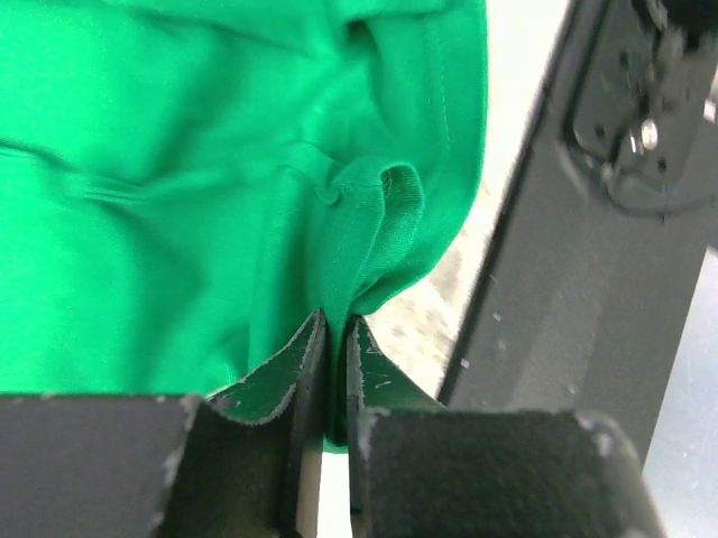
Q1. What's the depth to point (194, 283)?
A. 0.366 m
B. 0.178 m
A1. B

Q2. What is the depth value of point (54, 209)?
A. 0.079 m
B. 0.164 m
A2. B

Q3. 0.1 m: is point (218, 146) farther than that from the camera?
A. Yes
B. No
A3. A

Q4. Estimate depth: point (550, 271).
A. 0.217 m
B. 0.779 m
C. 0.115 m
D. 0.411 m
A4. A

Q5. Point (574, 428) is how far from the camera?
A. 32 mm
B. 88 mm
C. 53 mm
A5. A

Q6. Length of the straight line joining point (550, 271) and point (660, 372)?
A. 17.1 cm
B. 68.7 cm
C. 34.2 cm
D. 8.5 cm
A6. D

